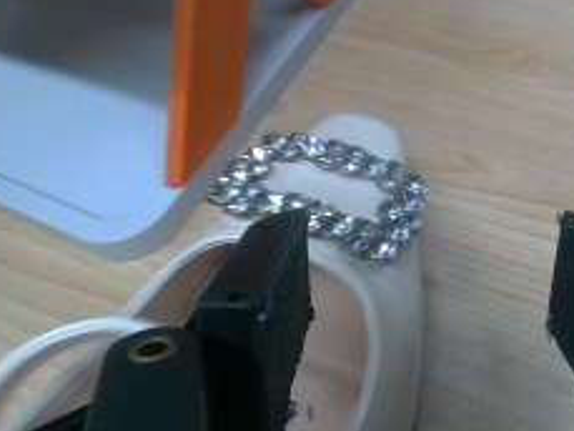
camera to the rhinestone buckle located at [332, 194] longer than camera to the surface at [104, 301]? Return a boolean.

False

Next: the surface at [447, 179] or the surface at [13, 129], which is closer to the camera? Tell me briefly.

The surface at [447, 179], it seems.

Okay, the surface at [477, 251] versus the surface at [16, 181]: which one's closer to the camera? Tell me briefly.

Going with the surface at [477, 251].

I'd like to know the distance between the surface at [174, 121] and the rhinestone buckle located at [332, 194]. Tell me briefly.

Roughly 6 cm.

